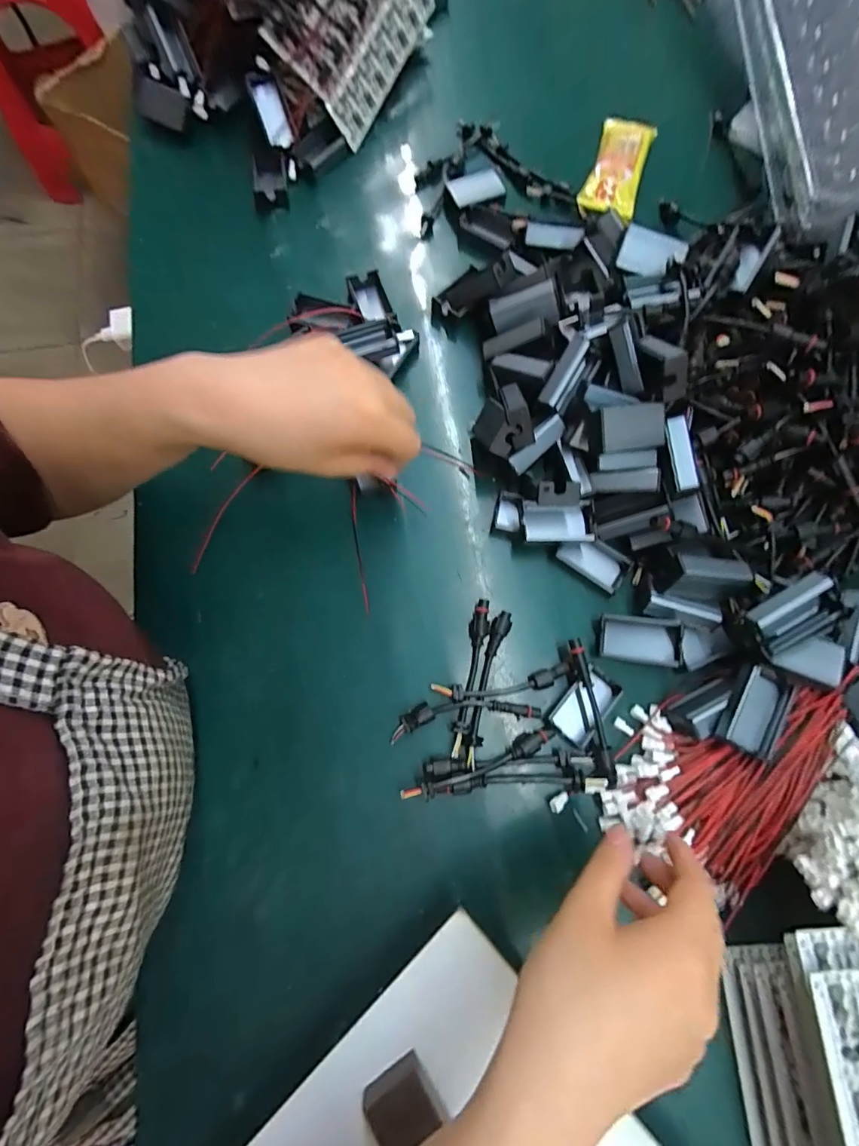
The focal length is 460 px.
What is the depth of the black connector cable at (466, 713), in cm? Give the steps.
Opposite edges: (482, 598), (458, 759)
True size ~ 11.3 cm
Size in pixels = sqrt((482 - 458)**2 + (759 - 598)**2) = 163 px
Depth = focal length * true size / size in pixels = 460 * 11.3 / 163 = 31.9 cm
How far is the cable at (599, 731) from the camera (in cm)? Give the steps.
Opposite edges: (576, 639), (607, 786)
True size ~ 10.1 cm
Size in pixels = sqrt((607 - 576)**2 + (786 - 639)**2) = 150 px
Depth = focal length * true size / size in pixels = 460 * 10.1 / 150 = 31.0 cm
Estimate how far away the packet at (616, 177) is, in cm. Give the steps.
Opposite edges: (630, 120), (603, 213)
True size ~ 9.3 cm
Size in pixels = sqrt((630 - 603)**2 + (213 - 120)**2) = 97 px
Depth = focal length * true size / size in pixels = 460 * 9.3 / 97 = 44.1 cm
